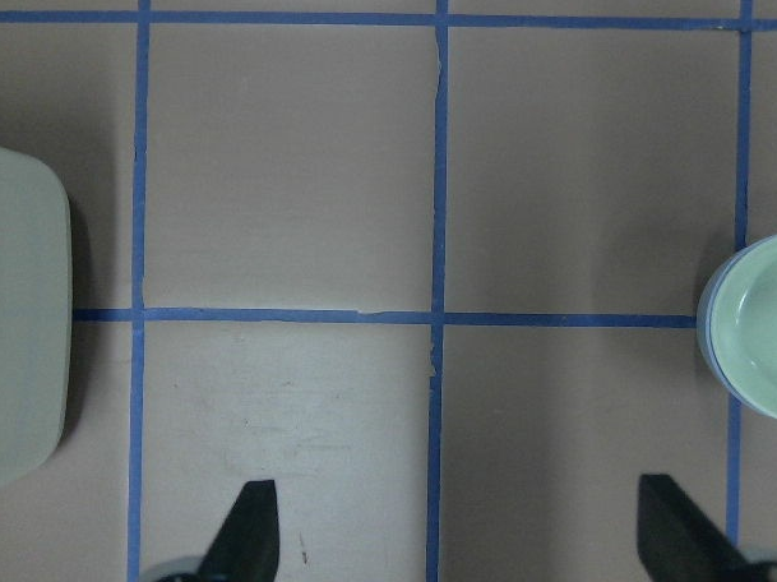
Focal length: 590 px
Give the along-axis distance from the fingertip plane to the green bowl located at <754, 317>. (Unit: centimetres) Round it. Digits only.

31

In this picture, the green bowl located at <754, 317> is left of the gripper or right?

right

